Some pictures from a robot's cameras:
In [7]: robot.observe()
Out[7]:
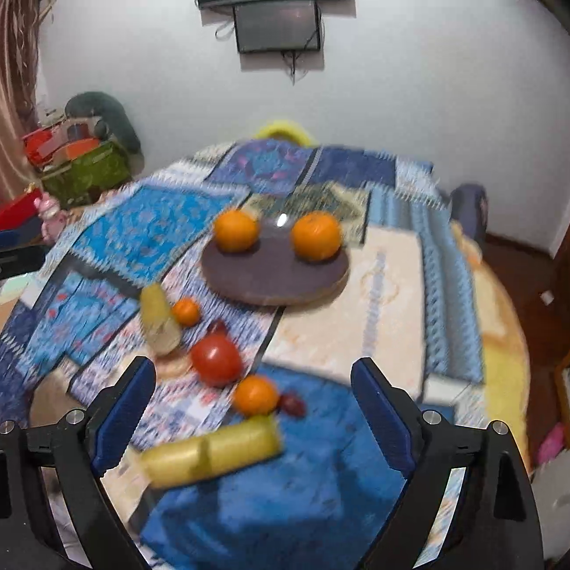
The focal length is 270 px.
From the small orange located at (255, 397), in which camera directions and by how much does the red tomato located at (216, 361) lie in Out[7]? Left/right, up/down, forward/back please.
3.3 cm to the left, 2.4 cm up and 2.0 cm forward.
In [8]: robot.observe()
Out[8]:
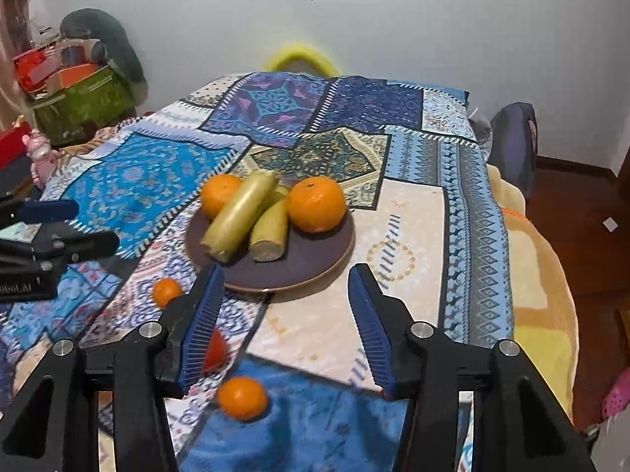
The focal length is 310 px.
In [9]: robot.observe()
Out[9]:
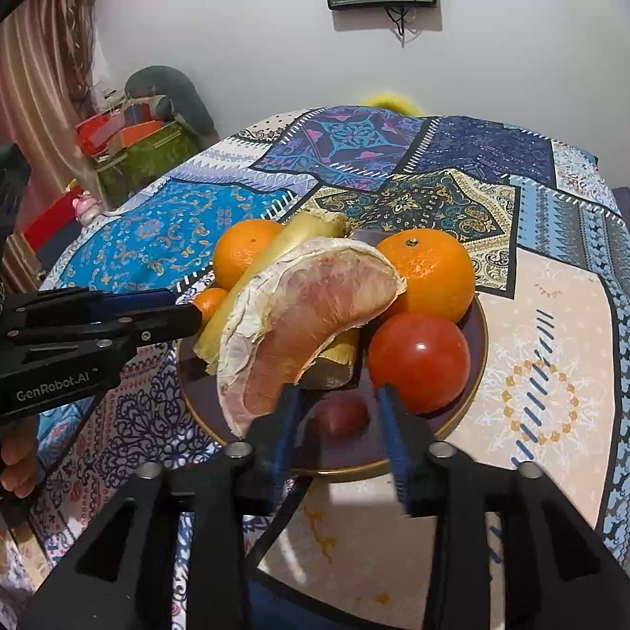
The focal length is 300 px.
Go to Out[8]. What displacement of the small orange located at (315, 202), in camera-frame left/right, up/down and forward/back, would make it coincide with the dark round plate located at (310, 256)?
0.6 cm to the left, 5.7 cm down and 0.4 cm back.
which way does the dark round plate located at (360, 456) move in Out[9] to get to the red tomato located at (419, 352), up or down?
Up.
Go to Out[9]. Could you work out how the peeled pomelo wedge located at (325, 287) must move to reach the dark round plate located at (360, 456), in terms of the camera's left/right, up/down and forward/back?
1.5 cm to the right, 7.3 cm down and 0.9 cm back.
